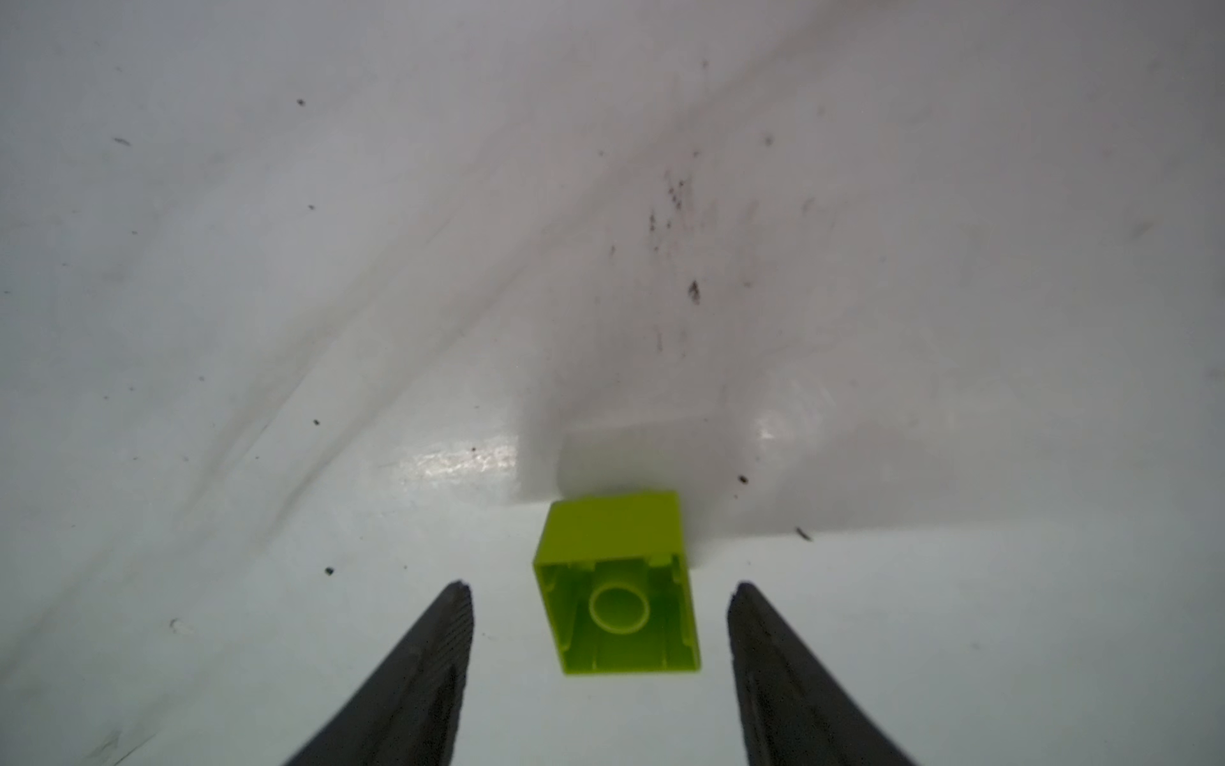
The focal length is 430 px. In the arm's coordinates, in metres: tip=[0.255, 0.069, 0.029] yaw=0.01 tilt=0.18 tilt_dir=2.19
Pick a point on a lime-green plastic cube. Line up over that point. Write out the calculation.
Lime-green plastic cube: at (610, 554)
Going straight down, the gripper lands at: (602, 612)
Error right in the image ~ 0.002 m
Error up in the image ~ 0.015 m
Image right, in the arm's axes = (cos(yaw), sin(yaw)) = (cos(0.01), sin(0.01)) = (1.000, 0.010)
Image up, in the arm's axes = (-sin(yaw), cos(yaw)) = (-0.010, 1.000)
Move = error right * image right + error up * image up = 0.002 * (1.000, 0.010) + 0.015 * (-0.010, 1.000) = (0.002, 0.015) m
New position = tip + move = (0.255, 0.069) + (0.002, 0.015) = (0.257, 0.084) m
Distance to move = sqrt(0.002**2 + 0.015**2) = 0.015 m
Lined up to begin with (within 0.02 m)? 0.015 < 0.02, so yes
